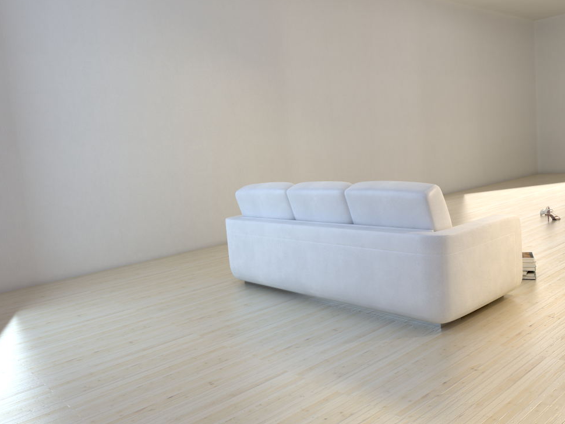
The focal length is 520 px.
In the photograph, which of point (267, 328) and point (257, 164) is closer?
point (267, 328)

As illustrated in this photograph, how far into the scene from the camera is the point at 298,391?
2382 mm

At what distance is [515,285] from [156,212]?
153 inches

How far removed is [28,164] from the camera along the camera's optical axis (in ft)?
16.3

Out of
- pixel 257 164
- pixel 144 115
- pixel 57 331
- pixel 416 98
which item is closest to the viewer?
pixel 57 331

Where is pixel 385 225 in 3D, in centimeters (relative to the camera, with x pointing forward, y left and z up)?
(324, -65, -8)

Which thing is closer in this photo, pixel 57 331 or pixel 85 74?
pixel 57 331

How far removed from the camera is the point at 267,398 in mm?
2348

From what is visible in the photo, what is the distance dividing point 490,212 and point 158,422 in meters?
6.07

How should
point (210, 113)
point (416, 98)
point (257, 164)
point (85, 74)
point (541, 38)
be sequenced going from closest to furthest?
point (85, 74)
point (210, 113)
point (257, 164)
point (416, 98)
point (541, 38)

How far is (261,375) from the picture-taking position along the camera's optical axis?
2.58 meters

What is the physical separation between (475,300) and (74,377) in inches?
89.9

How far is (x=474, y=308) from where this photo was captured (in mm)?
3051

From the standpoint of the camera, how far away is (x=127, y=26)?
556 centimetres

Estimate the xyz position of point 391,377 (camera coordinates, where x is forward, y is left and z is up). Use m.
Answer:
(2.45, -0.52, -0.78)

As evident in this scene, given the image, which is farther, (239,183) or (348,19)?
(348,19)

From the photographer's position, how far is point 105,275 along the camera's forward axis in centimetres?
524

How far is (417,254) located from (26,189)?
12.6 ft

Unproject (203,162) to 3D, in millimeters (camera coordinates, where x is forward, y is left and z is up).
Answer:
(6248, 954, 595)

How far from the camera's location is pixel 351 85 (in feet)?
26.0

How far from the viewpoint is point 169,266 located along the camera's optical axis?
17.7 feet

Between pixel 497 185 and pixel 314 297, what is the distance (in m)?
8.03

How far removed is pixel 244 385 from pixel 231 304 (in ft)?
4.49
